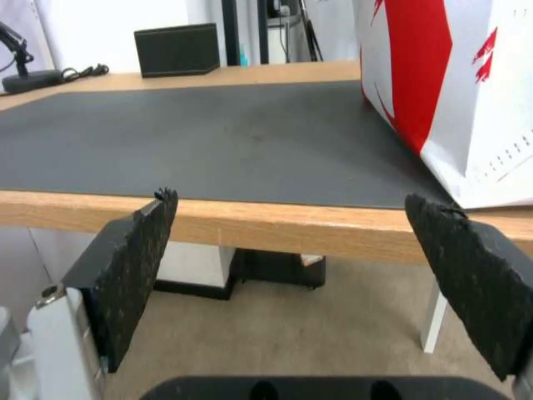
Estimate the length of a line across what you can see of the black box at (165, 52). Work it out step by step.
Actual span ≈ 22.7 cm
Edges: (138, 55), (217, 47)
Span in the image = √((217 - 138)² + (55 - 47)²) = 79 px
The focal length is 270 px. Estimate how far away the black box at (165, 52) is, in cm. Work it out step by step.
Distance = focal length × actual span / span in the image = 270 × 22.7 / 79 = 77.6 cm
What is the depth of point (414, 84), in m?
0.218
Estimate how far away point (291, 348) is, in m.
1.093
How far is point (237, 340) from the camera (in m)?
1.137
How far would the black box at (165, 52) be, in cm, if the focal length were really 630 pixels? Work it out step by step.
Distance = focal length × actual span / span in the image = 630 × 22.7 / 79 = 181.0 cm
